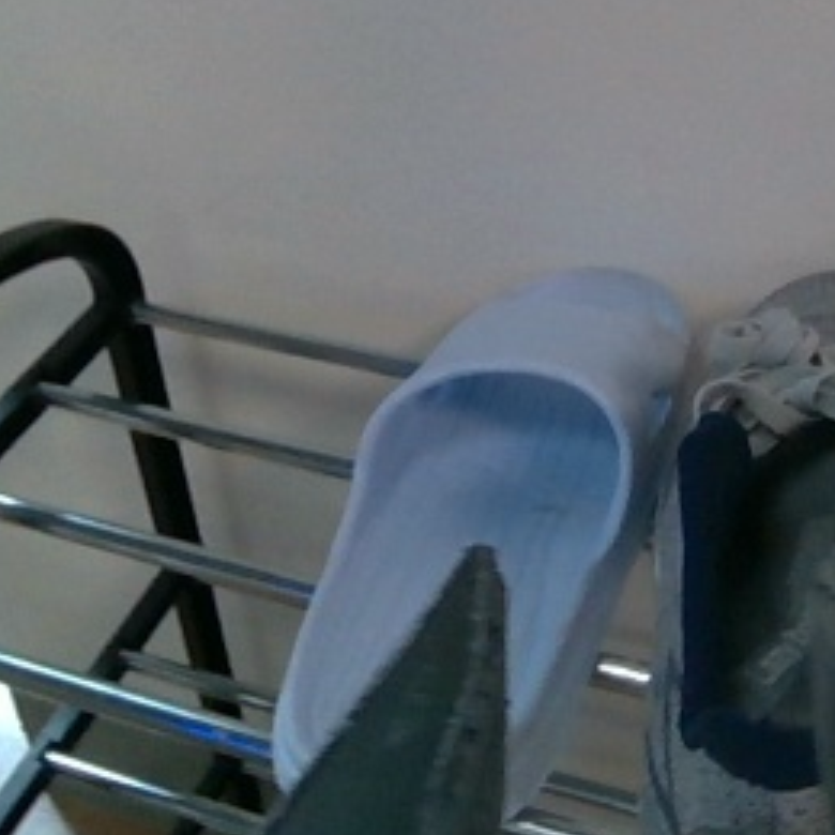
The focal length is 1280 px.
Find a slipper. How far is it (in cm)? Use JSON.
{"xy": [515, 444], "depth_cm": 43.8}
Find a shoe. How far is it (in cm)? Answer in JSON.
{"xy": [817, 444], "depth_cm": 33.5}
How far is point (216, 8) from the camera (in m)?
0.478
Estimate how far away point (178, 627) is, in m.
0.698
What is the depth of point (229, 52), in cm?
48.7
